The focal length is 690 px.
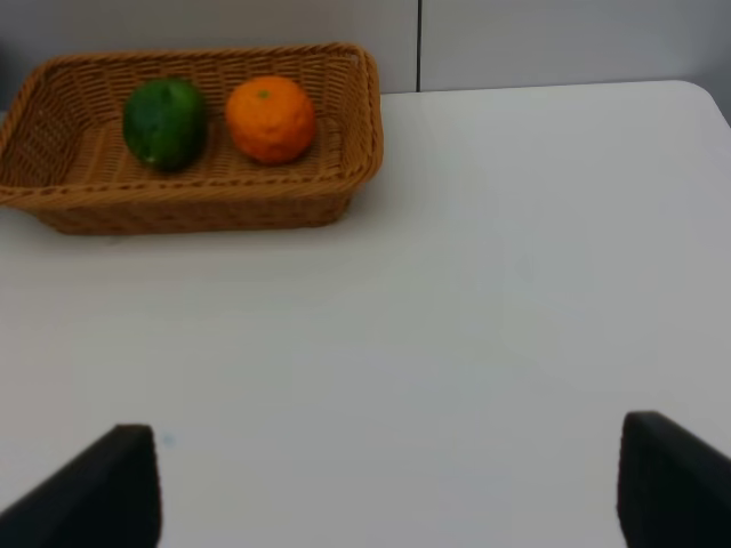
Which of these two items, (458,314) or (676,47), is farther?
(676,47)

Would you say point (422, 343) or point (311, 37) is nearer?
point (422, 343)

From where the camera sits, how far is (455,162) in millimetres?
606

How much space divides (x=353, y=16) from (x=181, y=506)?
44.2 centimetres

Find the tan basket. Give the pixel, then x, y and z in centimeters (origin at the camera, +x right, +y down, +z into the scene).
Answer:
[195, 206], at (-12.4, -5.4, 50.7)

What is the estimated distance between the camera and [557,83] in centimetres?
68.2

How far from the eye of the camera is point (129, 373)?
464 millimetres

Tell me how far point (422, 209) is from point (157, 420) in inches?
10.39

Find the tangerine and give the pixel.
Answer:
(271, 118)

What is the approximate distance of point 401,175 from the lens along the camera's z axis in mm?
599

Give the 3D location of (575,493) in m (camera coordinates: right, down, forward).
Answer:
(0.119, 0.121, 0.391)

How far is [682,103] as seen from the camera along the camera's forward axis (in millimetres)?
654

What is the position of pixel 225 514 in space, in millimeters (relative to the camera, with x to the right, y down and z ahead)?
(-78, 133, 393)

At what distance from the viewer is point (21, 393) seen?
0.457m

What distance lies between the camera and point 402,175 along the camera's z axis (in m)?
0.598

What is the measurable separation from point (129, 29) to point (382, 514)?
488 millimetres

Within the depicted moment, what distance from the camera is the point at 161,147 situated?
551 mm

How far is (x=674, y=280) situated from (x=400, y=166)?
242mm

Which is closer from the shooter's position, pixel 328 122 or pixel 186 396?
pixel 186 396
